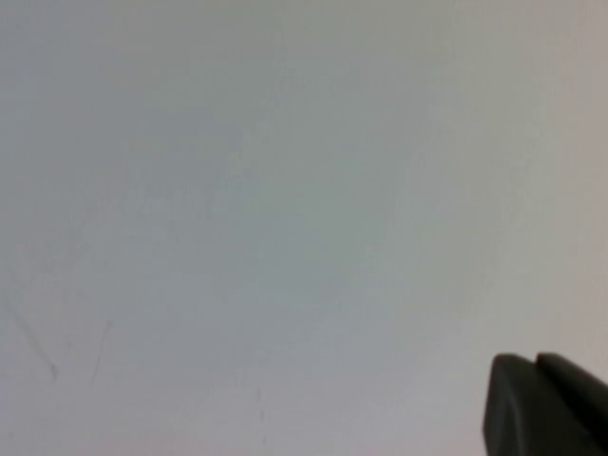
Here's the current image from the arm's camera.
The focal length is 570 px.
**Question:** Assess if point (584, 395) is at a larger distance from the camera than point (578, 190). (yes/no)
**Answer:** no

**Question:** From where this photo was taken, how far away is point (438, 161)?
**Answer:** Point (438, 161) lies at roughly 40.9 cm from the camera.

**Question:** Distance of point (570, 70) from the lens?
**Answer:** The camera depth at point (570, 70) is 39.8 cm.

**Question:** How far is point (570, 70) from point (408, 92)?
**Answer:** Point (408, 92) lies at a distance from point (570, 70) of about 11.2 cm.

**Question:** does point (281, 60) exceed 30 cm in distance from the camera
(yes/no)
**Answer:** yes

